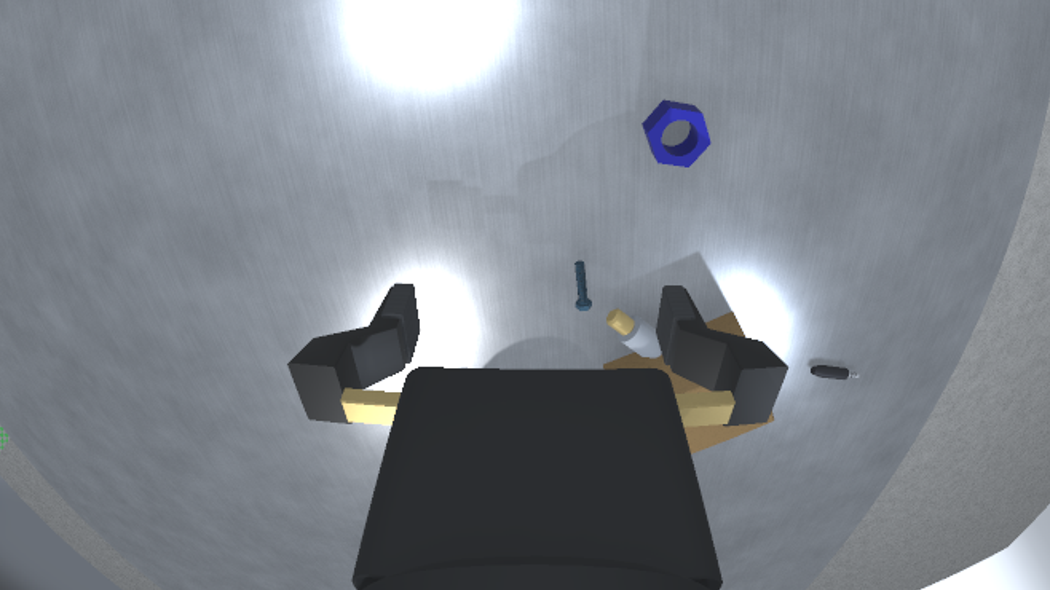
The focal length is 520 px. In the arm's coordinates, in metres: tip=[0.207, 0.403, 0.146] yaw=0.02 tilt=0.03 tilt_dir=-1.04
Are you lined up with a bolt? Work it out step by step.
Bolt: at (583, 298)
Where the gripper would land: (536, 214)
Gap right in the picture ≈ 0.024 m
Gap up in the picture ≈ -0.046 m
Picture right, in the arm's axes = (cos(yaw), sin(yaw)) = (cos(0.02), sin(0.02)) = (1.000, 0.020)
Picture up, in the arm's axes = (-sin(yaw), cos(yaw)) = (-0.020, 1.000)
Move = gap right · picture right + gap up · picture up = 0.024 · (1.000, 0.020) + (-0.046) · (-0.020, 1.000) = (0.025, -0.046) m
Goal = tip + move = (0.207, 0.403) + (0.025, -0.046) = (0.232, 0.357) m
Distance to move = √(0.025² + (-0.046)²) = 0.052 m
Lined up (within 0.02 m)? 0.052 ≥ 0.02, so no
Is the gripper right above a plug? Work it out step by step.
Plug: at (634, 334)
Where the gripper would land: (536, 214)
Gap right in the picture ≈ 0.052 m
Gap up in the picture ≈ -0.063 m
Picture right, in the arm's axes = (cos(yaw), sin(yaw)) = (cos(0.02), sin(0.02)) = (1.000, 0.020)
Picture up, in the arm's axes = (-sin(yaw), cos(yaw)) = (-0.020, 1.000)
Move = gap right · picture right + gap up · picture up = 0.052 · (1.000, 0.020) + (-0.063) · (-0.020, 1.000) = (0.053, -0.062) m
Goal = tip + move = (0.207, 0.403) + (0.053, -0.062) = (0.260, 0.341) m
Distance to move = √(0.053² + (-0.062)²) = 0.082 m
Lined up (within 0.02 m)? 0.082 ≥ 0.02, so no
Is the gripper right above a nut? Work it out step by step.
Nut: at (683, 149)
Where the gripper would land: (536, 214)
Gap right in the picture ≈ 0.066 m
Gap up in the picture ≈ 0.037 m
Picture right, in the arm's axes = (cos(yaw), sin(yaw)) = (cos(0.02), sin(0.02)) = (1.000, 0.020)
Picture up, in the arm's axes = (-sin(yaw), cos(yaw)) = (-0.020, 1.000)
Move = gap right · picture right + gap up · picture up = 0.066 · (1.000, 0.020) + 0.037 · (-0.020, 1.000) = (0.065, 0.038) m
Goal = tip + move = (0.207, 0.403) + (0.065, 0.038) = (0.272, 0.441) m
Distance to move = √(0.065² + 0.038²) = 0.075 m
Lined up (within 0.02 m)? 0.075 ≥ 0.02, so no
